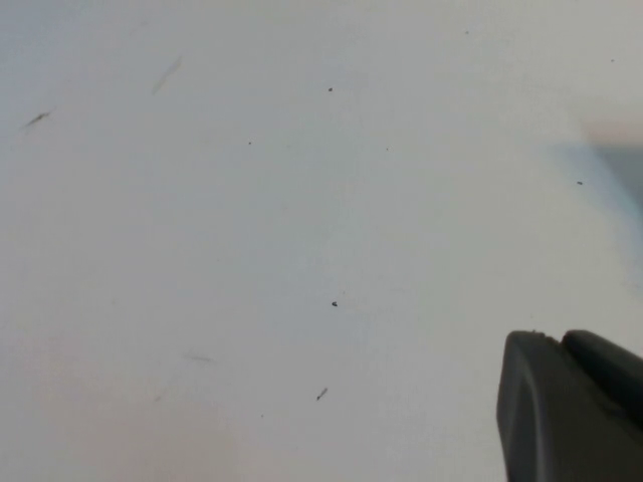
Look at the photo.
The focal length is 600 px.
From the viewpoint of this photo, point (343, 410) is 28 centimetres away.
Point (591, 161) sits 38 centimetres from the camera.
Seen from the camera, point (154, 342) lies at a depth of 32 centimetres.
Point (631, 239) appears at a camera distance of 33 centimetres.
Of point (616, 151) and point (290, 117), the one in front from the camera's view is point (616, 151).
The z-distance from the camera to point (258, 204) is 38 centimetres.
Point (616, 151) and point (290, 117) sit about 22 centimetres from each other.
Between point (591, 161) and point (631, 239), the distance is 7 centimetres.
